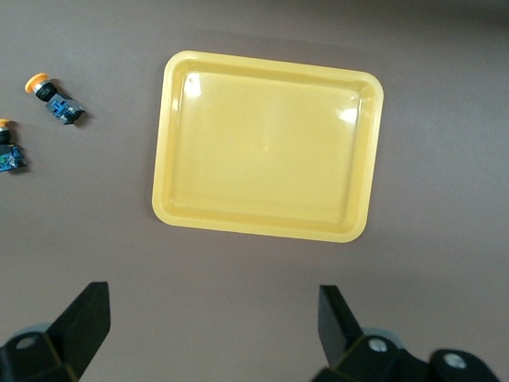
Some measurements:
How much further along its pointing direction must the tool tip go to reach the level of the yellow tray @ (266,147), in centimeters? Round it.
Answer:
about 41cm
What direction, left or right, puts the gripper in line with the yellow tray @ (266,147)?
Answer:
right
